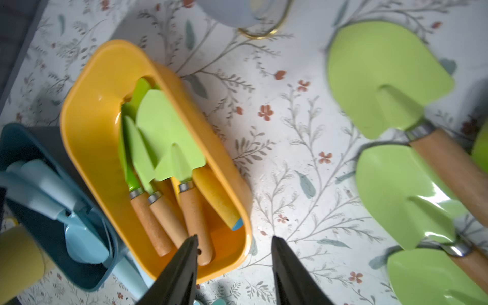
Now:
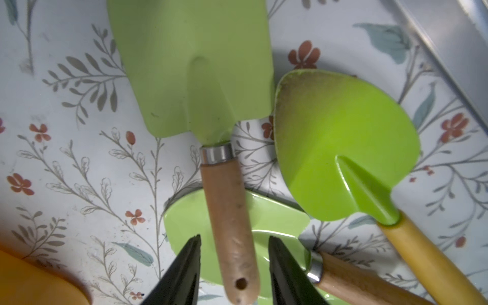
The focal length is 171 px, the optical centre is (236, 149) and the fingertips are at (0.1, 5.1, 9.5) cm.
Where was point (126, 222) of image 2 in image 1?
[316, 159]
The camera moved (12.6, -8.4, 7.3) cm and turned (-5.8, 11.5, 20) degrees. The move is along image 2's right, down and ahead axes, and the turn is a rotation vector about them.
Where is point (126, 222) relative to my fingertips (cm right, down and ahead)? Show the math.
Same point in image 1: (316, 159)
Lens distortion: small
Without the rotation = (316, 159) rotated by (5.8, -11.5, -20) degrees = (274, 121)
Disparity in x = 274 − 126 = 148 px
Pixels from centre = 274 − 236 = 38 px
Depth = (focal length × move right − pixels from centre × move ahead) ÷ disparity = (171 × 12.6 − 38 × 7.3) ÷ 148 = (2154.6 − 277.4) ÷ 148 = 1877.2 ÷ 148 = 12.7 cm
Right of the camera ≈ -8.2 cm
Down from the camera ≈ 5.0 cm
From the fingertips = (right, down, depth) − fingertips = (-8.2, 5.0, 12.7) − (0.1, 5.1, 9.5) = (-8.3, -0.1, 3.2) cm
Between the fingers? no
